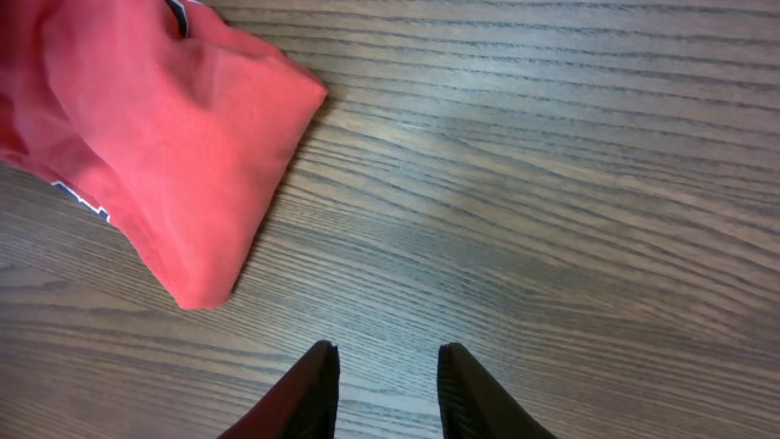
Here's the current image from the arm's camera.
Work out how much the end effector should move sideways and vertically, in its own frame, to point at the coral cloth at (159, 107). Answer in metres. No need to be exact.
left by 0.13 m, then up by 0.03 m

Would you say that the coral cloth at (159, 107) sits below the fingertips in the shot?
no

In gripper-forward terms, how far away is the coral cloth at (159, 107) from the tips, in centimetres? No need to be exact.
16 cm

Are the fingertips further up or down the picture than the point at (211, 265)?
down

